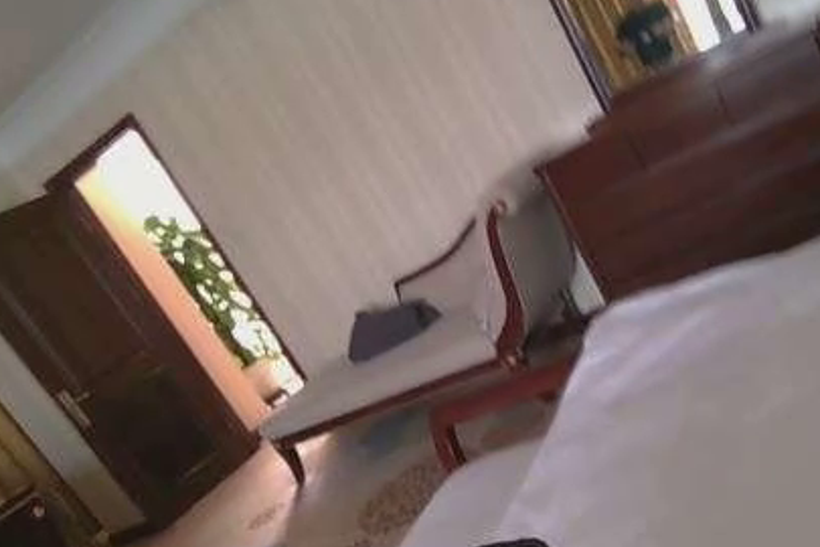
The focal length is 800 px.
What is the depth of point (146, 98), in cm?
418.2
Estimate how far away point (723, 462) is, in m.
0.983
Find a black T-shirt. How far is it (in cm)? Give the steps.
Position in the image: (640, 27)
Edges: (641, 8), (647, 66)
Size in pixels = √((647 - 641)² + (66 - 8)²) = 58 px
Real size ≈ 22.1 cm
Depth = focal length · real size / size in pixels = 800 · 22.1 / 58 = 304.8 cm
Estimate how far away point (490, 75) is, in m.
3.495
